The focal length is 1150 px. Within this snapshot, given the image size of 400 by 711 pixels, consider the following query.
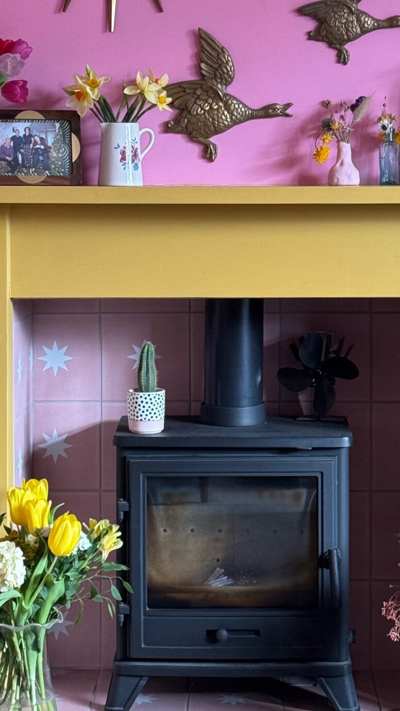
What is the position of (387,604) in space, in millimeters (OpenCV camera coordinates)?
(382, 506, 2392)

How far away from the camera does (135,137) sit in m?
2.43

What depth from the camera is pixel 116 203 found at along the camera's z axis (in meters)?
2.39

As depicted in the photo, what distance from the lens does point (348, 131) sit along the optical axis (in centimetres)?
249

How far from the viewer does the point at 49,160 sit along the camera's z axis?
2.44 m

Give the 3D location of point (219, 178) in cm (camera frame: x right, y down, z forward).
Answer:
(4, -39, 252)

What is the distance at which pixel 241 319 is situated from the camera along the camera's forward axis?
260cm

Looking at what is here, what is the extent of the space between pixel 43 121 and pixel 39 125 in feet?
0.04

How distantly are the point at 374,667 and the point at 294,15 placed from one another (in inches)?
61.5

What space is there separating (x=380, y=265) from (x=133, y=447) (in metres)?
0.67

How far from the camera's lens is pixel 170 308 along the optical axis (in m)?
2.78

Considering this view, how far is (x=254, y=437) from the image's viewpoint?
2.55m

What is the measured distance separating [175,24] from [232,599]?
1290mm

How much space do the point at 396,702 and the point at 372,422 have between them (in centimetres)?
64

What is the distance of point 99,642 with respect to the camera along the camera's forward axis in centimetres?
288

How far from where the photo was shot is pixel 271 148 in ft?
8.24

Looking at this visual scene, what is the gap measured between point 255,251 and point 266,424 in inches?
16.8

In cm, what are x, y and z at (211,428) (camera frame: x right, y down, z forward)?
(3, 16, 262)
